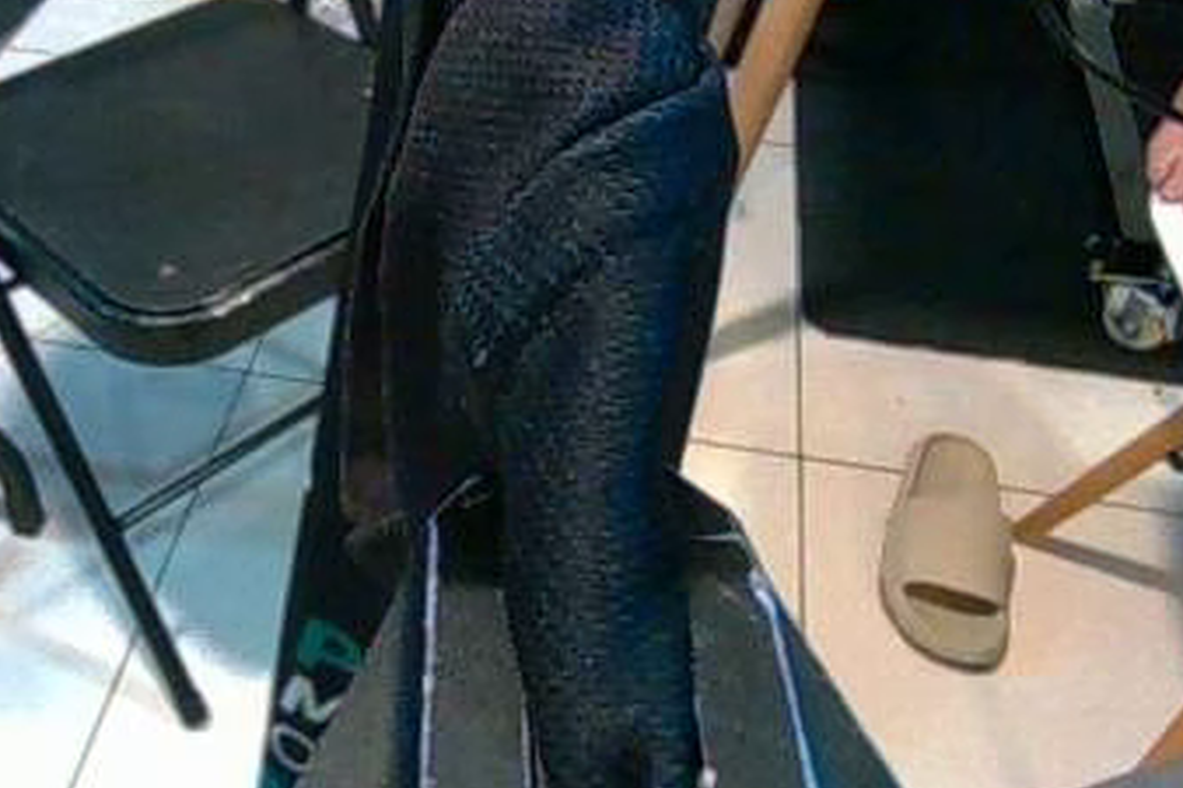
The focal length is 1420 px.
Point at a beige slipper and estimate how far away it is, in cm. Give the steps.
Position in the image: (946, 551)
Opposite edges: (883, 543), (1012, 556)
Span in the image = sqrt((1012 - 883)^2 + (556 - 543)^2) = 130 px
True span ≈ 10.9 cm
Distance from the camera = focal length * true span / span in the image = 1420 * 10.9 / 130 = 119.1 cm
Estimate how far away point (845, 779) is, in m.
0.070
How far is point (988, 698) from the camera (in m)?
1.153
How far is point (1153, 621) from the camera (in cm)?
122.4
